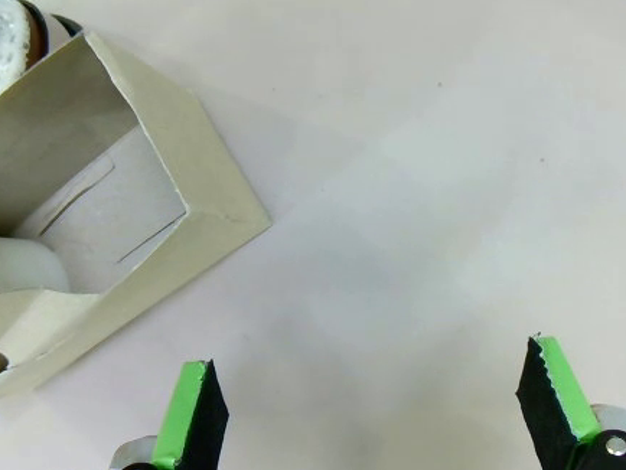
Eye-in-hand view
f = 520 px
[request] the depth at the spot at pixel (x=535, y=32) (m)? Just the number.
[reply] 0.229
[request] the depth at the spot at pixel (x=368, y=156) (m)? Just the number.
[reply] 0.241
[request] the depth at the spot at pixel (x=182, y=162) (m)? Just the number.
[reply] 0.175
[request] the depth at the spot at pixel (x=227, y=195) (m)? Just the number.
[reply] 0.204
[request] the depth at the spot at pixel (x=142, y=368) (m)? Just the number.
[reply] 0.257
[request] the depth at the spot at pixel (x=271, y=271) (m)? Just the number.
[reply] 0.247
